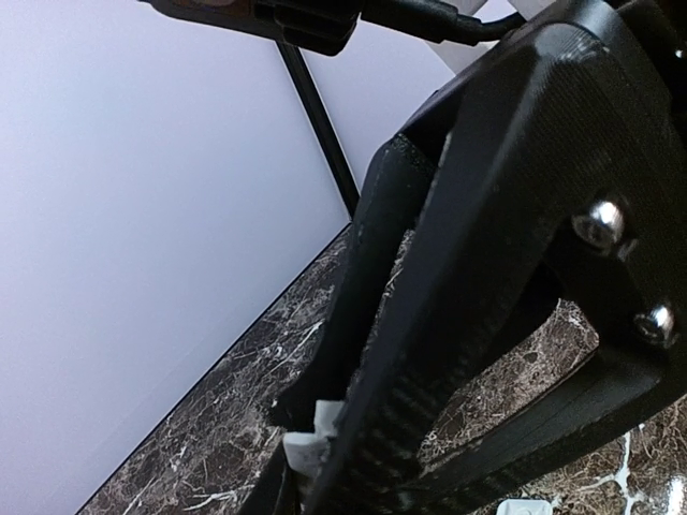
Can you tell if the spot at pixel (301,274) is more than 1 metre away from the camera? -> nope
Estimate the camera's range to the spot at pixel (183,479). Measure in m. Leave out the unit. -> 0.401
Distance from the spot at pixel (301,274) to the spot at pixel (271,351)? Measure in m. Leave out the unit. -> 0.214
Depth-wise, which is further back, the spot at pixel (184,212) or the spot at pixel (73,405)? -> spot at pixel (184,212)
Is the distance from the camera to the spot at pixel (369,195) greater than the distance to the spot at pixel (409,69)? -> nope
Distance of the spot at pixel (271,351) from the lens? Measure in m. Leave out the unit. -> 0.570
